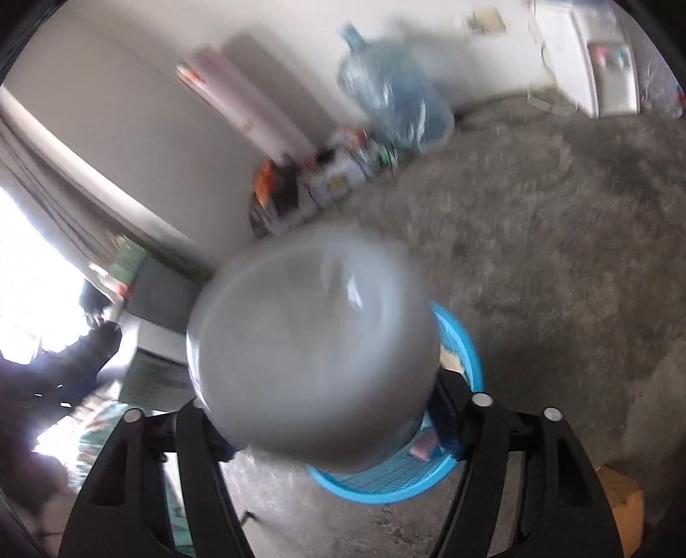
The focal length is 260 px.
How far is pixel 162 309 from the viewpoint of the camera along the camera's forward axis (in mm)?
928

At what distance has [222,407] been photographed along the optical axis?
0.209 feet

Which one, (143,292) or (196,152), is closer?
(143,292)

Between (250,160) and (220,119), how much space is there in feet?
0.934

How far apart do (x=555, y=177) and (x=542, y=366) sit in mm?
440

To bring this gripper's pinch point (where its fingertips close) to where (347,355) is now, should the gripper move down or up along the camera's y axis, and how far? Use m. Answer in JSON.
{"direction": "up", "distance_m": 0.018}

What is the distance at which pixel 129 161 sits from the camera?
0.728 m

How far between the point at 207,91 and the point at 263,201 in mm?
511

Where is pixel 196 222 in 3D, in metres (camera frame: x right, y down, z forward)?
(-0.613, -0.261, 0.991)

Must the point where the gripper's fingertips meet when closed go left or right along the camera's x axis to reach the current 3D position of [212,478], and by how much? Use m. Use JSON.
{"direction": "left", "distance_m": 0.032}

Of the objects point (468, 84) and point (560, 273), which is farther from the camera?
point (468, 84)

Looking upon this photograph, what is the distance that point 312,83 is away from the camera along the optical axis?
0.827 meters

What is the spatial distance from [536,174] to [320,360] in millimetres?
687

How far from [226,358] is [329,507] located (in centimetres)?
56.4

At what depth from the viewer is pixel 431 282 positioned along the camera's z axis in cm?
53.7

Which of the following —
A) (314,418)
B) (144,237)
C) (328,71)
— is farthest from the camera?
(144,237)

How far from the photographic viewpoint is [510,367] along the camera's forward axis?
356 millimetres

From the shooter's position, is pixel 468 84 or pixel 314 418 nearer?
pixel 314 418

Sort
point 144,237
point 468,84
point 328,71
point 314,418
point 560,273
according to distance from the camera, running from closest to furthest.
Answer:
point 314,418, point 560,273, point 468,84, point 328,71, point 144,237

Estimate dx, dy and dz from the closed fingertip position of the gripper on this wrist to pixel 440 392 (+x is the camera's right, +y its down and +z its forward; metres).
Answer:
(0.034, 0.001, -0.048)

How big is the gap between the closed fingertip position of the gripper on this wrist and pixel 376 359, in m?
0.066

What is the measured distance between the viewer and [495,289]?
43.7 centimetres

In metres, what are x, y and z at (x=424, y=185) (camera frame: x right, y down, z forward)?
(0.241, -0.277, 0.688)

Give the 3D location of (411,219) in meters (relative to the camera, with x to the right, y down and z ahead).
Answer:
(0.188, -0.167, 0.658)

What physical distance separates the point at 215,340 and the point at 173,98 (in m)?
1.417

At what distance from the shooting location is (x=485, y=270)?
46.9 centimetres

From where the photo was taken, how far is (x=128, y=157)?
725 millimetres
